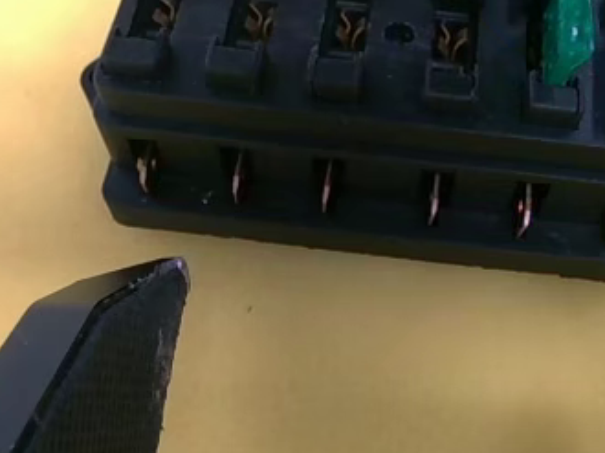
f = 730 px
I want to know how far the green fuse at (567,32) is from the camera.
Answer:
9.8 centimetres
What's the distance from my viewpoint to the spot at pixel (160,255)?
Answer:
12.4 centimetres
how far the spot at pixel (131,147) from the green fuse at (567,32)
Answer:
6.8 centimetres
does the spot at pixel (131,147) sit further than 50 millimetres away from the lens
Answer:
Yes
